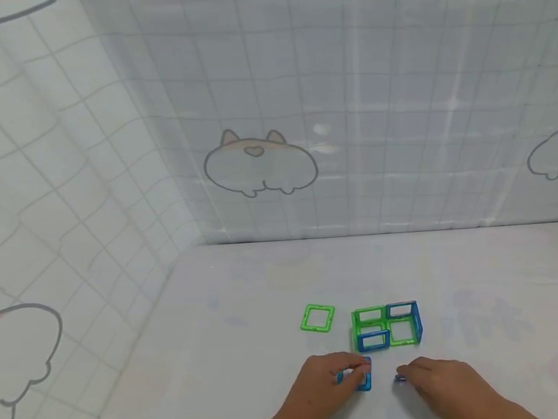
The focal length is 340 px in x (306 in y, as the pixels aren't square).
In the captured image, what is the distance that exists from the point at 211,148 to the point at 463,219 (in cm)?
55.0

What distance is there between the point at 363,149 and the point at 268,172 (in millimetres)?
185

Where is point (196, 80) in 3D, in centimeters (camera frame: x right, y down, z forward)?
(-12.0, -21.5, 54.2)

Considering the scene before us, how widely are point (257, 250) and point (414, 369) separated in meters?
0.462

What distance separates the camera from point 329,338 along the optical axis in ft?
2.015

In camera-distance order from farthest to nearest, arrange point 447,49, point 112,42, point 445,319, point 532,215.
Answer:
point 532,215 → point 445,319 → point 112,42 → point 447,49

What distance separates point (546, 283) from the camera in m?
0.580

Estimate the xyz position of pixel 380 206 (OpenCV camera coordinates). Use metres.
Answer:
(0.214, -0.007, 0.699)

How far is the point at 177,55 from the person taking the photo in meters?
0.521

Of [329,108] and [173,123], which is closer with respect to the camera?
[329,108]

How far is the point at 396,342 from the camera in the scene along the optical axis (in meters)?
0.578

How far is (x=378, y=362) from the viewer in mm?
565

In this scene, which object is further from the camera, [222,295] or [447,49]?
[222,295]

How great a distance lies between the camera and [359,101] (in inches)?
20.46

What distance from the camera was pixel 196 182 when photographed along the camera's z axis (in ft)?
2.388

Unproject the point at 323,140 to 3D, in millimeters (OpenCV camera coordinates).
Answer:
(77, -134, 588)

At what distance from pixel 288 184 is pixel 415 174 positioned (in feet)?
0.823

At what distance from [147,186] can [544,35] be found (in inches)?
28.21

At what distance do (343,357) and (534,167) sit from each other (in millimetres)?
516

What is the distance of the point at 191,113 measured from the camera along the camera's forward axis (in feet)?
1.949

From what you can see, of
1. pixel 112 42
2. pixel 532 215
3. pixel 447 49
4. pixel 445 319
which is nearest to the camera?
pixel 447 49

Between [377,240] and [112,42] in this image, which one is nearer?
[112,42]

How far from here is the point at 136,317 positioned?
0.715 metres
